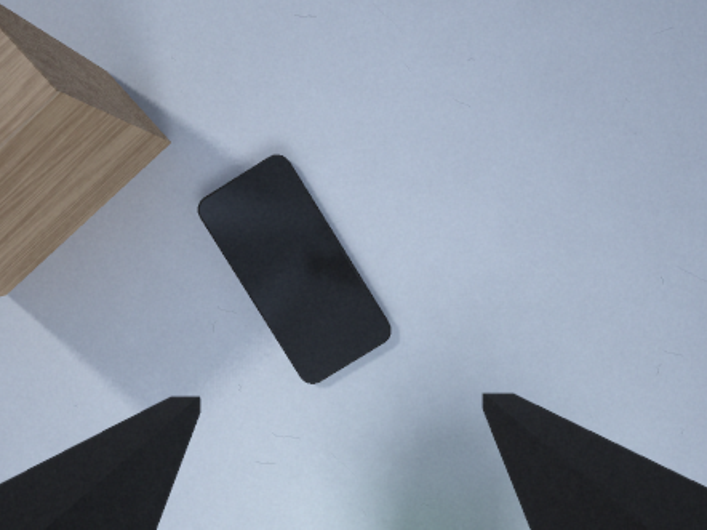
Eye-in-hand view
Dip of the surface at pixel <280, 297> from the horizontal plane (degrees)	0
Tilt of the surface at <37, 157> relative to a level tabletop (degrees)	90
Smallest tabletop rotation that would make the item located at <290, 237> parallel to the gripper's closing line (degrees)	59
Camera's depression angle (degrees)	85
